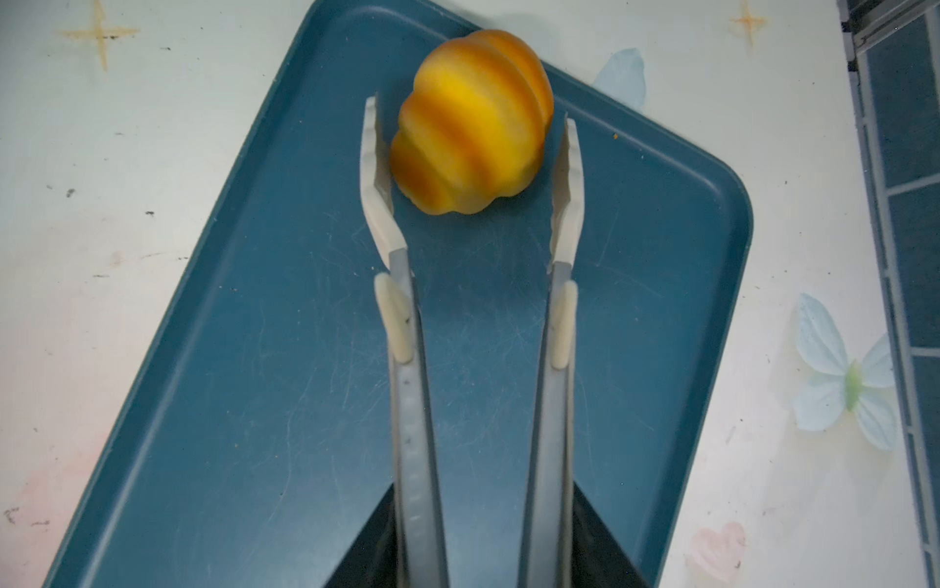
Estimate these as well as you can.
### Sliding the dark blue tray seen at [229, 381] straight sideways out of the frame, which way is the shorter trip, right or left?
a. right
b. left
b. left

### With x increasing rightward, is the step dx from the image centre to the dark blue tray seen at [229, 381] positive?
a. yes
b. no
b. no

